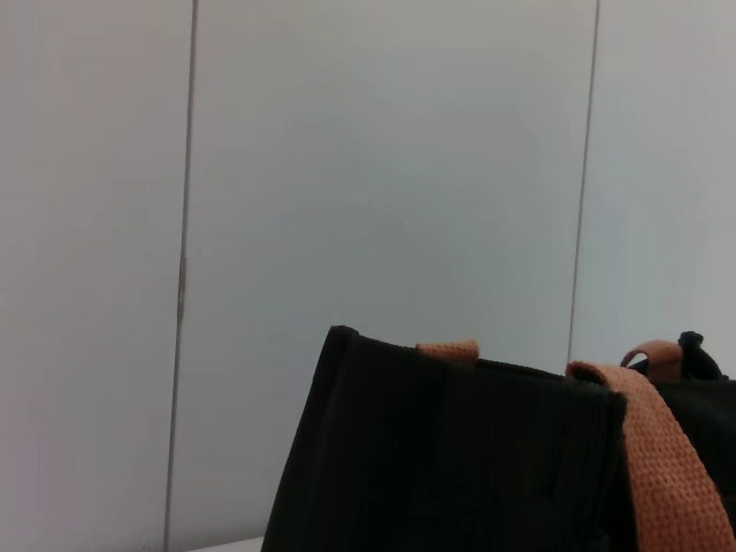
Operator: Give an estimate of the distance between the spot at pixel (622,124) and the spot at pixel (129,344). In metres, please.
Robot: The distance is about 0.555 metres.
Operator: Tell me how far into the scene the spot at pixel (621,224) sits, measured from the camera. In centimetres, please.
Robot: 76.5 centimetres from the camera.
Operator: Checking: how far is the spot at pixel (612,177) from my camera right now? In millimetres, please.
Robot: It's about 750 millimetres away.
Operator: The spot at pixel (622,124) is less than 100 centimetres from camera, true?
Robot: yep
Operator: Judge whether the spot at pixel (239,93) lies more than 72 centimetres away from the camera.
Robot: nope
